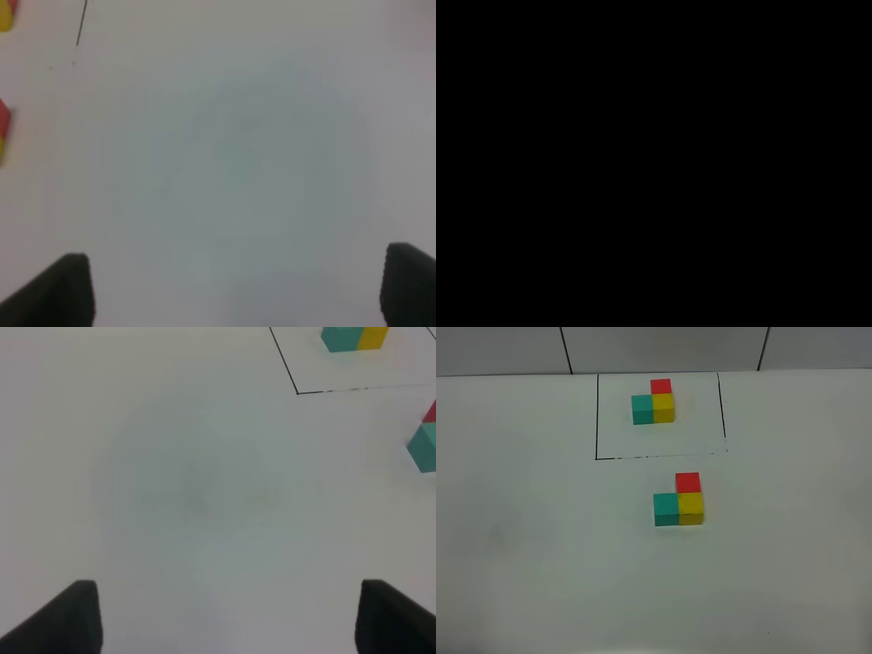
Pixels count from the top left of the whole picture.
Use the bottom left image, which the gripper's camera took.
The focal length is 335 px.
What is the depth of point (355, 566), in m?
0.255
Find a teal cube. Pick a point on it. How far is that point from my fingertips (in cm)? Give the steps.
Where the fingertips would meet: at (237, 596), depth ≈ 10.2 cm
Teal cube: at (424, 448), depth ≈ 30.2 cm
Forward = object depth − fingertip depth = 30.2 − 10.2 = 20.0 cm
Right of the fingertips ≈ 17.8 cm
Down from the fingertips ≈ -6.1 cm
Straight-line distance = √(forward² + right² + down²) = √(20.0² + 17.8² + (-6.1)²) = 27.5 cm
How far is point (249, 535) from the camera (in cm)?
26.7
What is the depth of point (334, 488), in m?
0.295
